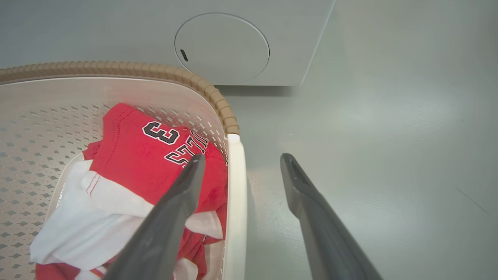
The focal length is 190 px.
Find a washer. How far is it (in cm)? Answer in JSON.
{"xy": [253, 42], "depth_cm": 20.9}
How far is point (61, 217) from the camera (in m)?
0.144
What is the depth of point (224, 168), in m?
0.161
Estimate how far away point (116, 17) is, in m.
0.181
